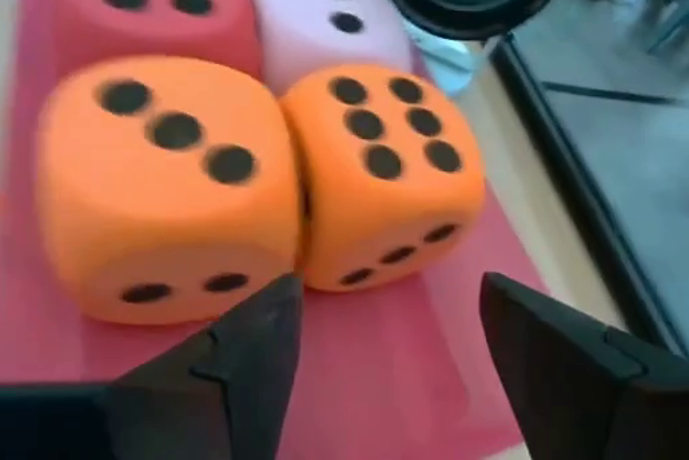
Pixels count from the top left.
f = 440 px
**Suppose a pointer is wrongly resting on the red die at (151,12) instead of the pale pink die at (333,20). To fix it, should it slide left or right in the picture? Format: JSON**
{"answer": "right"}

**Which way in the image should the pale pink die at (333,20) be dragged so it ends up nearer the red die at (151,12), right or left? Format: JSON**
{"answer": "left"}

